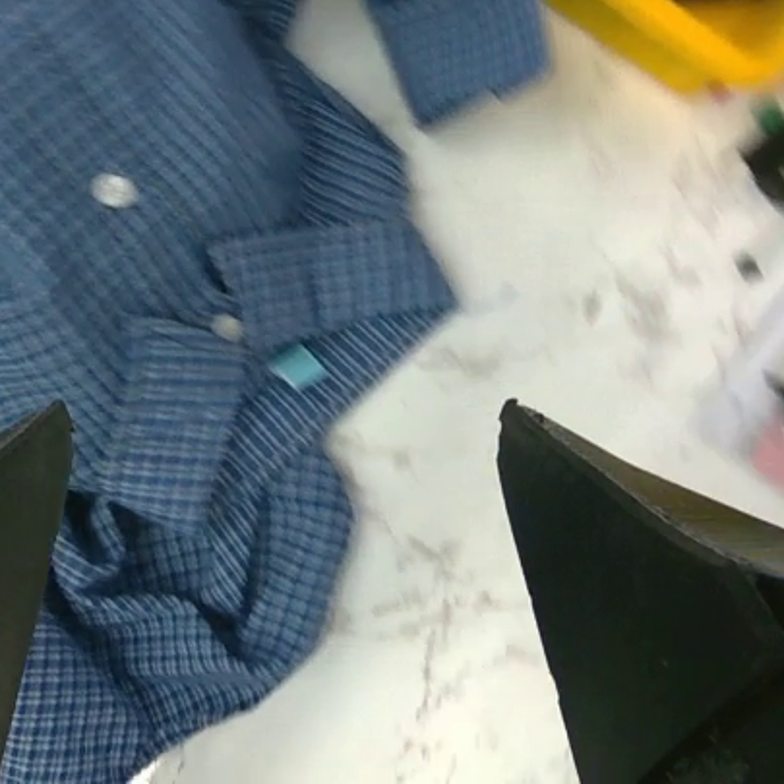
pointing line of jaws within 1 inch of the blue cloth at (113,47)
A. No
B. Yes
A

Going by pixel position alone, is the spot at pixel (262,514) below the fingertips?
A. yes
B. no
A

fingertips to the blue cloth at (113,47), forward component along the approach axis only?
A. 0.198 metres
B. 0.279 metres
A

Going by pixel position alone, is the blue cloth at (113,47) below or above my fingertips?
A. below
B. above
B

